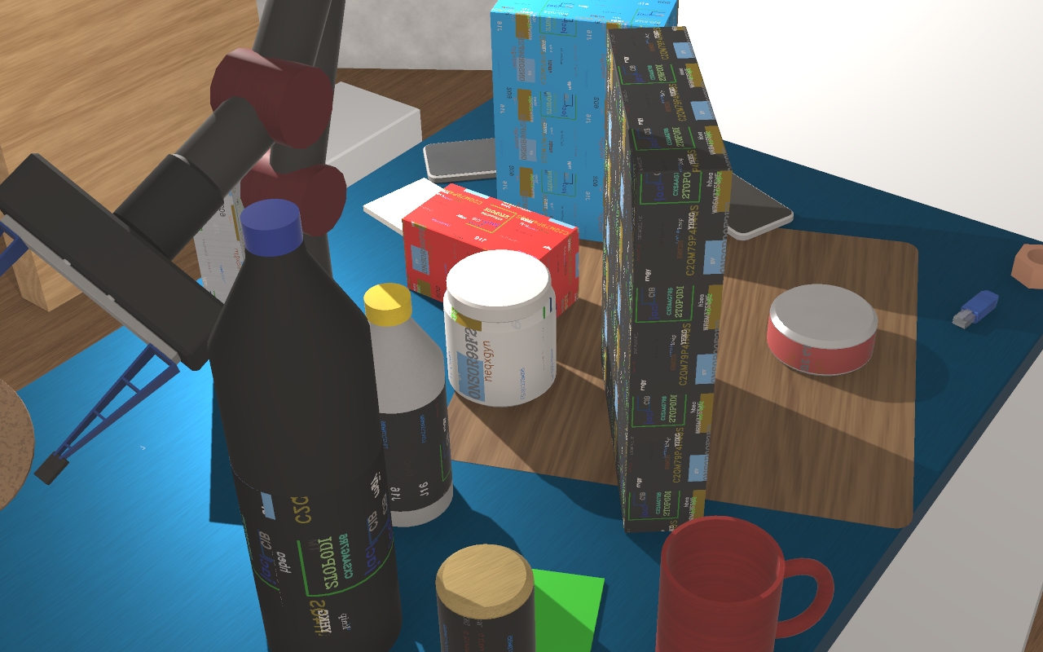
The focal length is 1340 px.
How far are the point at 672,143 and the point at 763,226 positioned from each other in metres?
0.459

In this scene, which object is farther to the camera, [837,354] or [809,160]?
[809,160]

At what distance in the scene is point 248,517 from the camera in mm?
766

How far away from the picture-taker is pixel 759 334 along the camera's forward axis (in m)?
1.100

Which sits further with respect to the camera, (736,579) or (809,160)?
(809,160)

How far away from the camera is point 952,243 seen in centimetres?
120.3

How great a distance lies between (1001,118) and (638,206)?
0.743 metres

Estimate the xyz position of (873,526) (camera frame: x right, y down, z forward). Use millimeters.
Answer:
(243, 139, 923)

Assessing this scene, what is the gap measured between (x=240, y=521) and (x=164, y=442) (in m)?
0.111

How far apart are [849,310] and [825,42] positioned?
48.0 centimetres

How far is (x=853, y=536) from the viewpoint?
91.6cm

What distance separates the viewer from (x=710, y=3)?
4.937ft

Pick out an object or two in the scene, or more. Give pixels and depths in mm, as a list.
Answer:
- bottle [305, 444]: 715 mm

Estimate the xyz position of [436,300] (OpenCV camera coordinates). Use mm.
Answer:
(-73, -22, 1150)

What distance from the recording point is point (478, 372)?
3.310ft

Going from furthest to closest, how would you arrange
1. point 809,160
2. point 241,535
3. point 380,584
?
point 809,160
point 241,535
point 380,584

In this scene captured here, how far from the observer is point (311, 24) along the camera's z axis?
0.868m

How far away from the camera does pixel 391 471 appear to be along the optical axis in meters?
0.901
